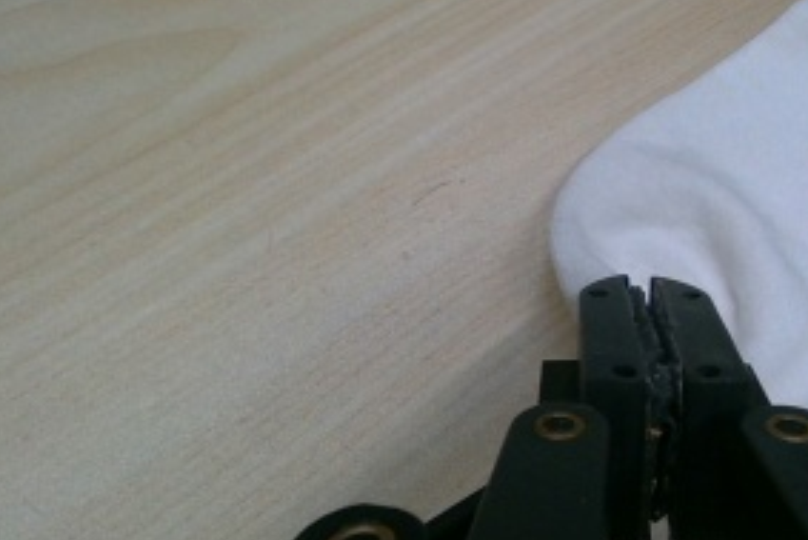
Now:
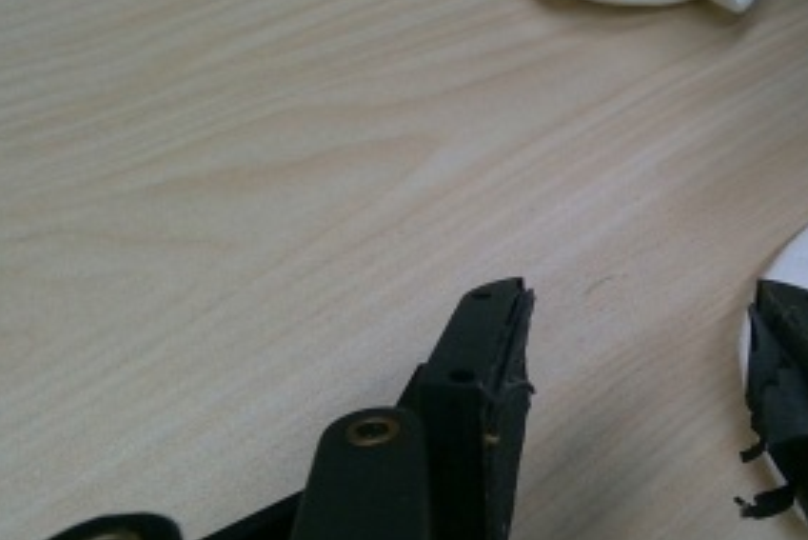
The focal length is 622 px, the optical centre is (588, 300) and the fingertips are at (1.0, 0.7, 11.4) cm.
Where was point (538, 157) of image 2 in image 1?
[367, 50]
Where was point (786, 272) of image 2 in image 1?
[608, 156]
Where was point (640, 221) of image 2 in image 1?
[486, 118]
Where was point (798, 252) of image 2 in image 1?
[627, 136]
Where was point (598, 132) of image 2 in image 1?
[442, 19]
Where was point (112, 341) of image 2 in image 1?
out of view
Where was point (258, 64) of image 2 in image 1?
out of view
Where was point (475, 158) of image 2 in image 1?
[288, 53]
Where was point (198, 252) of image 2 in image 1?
out of view
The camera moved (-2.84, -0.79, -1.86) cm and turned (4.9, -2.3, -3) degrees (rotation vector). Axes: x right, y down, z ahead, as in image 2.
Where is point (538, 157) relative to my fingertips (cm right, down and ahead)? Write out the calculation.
Match in image 1: (367, 50)
Lens distortion: small
With the camera's turn undone = (367, 50) rotated by (-4.9, 2.3, 3) degrees = (412, 103)
Parallax in x = 412 - 538 = -126 px
Pixels from centre = 412 - 588 = -176 px
Depth = (focal length × move right - pixels from centre × move ahead) / parallax = (622 × (-2.84) - (-176) × (-1.86)) / (-126) = (-1766.48 - 327.36) / (-126) = -2093.84 / (-126) = 16.6 cm
Right of the camera = (x - centre x) × depth / focal length = (538 - 588) × 16.6 / 622 = -1.3 cm
Down from the camera = (y - centre y) × depth / focal length = (157 - 300) × 16.6 / 622 = -3.8 cm
From the fingertips = (right, down, depth) - fingertips = (-1.3, -3.8, 16.6) - (1.0, 0.7, 11.4) = (-2.3, -4.5, 5.2) cm
Between the fingers? no
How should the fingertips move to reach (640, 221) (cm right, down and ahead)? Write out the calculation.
Match in image 1: (486, 118)
Lens distortion: small
With the camera's turn undone = (486, 118) rotated by (-4.9, 2.3, 3) degrees = (521, 171)
Parallax in x = 521 - 640 = -119 px
Pixels from centre = 521 - 588 = -67 px
Depth = (focal length × move right - pixels from centre × move ahead) / parallax = (622 × (-2.84) - (-67) × (-1.86)) / (-119) = (-1766.48 - 124.62) / (-119) = -1891.1 / (-119) = 15.9 cm
Right of the camera = (x - centre x) × depth / focal length = (640 - 588) × 15.9 / 622 = 1.3 cm
Down from the camera = (y - centre y) × depth / focal length = (221 - 300) × 15.9 / 622 = -2.0 cm
From the fingertips = (right, down, depth) - fingertips = (1.3, -2.0, 15.9) - (1.0, 0.7, 11.4) = (0.3, -2.7, 4.5) cm
Between the fingers? no
